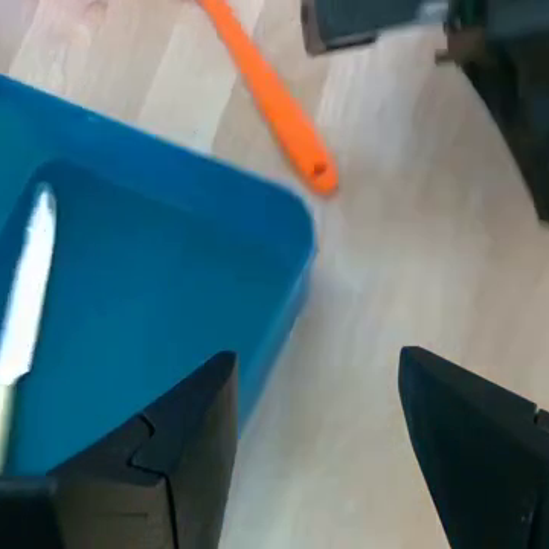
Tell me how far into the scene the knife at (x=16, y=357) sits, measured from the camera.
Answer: 9.7 inches
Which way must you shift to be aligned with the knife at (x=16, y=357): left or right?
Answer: left
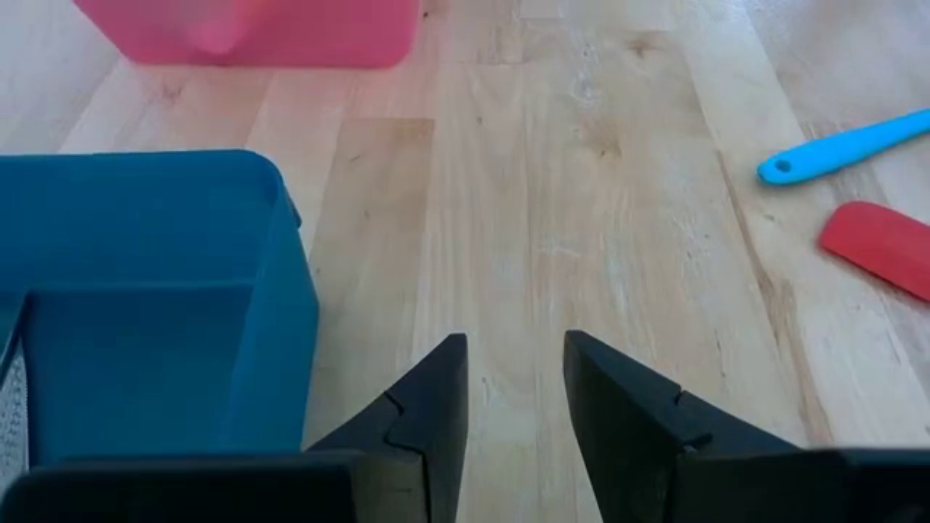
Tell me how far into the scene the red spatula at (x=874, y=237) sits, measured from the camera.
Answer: 7.9 inches
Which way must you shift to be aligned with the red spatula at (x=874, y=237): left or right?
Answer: right
